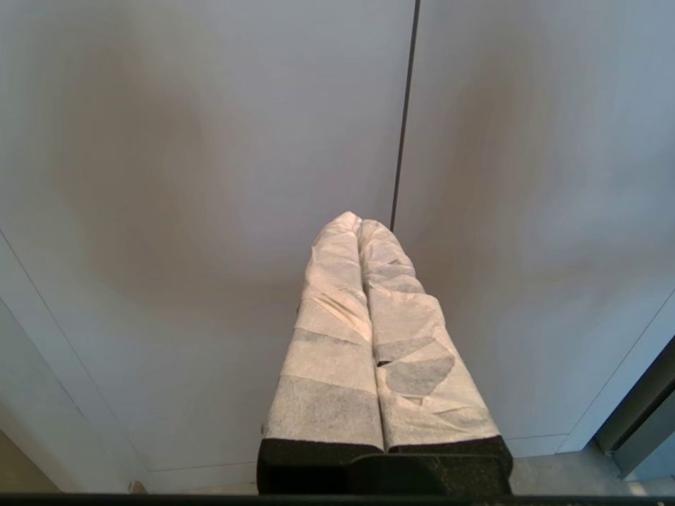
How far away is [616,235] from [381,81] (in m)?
0.373

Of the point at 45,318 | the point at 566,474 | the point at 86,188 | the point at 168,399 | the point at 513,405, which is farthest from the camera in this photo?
the point at 566,474

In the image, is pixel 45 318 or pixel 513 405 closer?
pixel 45 318

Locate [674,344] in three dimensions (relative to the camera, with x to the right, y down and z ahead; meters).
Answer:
(0.586, 0.160, 0.812)

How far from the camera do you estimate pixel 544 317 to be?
67.2 cm

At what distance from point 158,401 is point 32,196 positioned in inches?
15.05

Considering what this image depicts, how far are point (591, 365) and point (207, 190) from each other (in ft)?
2.286

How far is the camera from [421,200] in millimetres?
504

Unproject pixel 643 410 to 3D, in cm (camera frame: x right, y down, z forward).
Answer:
(60.7, 31.3, 92.4)

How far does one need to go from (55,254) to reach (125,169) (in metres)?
0.145

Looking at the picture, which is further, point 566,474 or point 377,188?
point 566,474

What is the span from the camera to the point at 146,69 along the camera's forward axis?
383 mm

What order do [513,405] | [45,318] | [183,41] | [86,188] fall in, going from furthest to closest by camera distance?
[513,405], [45,318], [86,188], [183,41]

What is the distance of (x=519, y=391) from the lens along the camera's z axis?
80.7cm

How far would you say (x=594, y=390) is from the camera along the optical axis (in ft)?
2.774

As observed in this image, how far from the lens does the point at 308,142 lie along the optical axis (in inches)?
17.43

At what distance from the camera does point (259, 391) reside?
706 mm

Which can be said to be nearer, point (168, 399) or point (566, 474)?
point (168, 399)

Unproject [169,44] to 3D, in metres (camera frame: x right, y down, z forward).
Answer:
(-0.139, -0.173, 0.372)

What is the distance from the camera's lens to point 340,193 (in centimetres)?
48.5

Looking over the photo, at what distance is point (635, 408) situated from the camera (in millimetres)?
936

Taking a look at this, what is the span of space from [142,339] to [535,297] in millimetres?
537

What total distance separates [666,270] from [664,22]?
0.361 metres
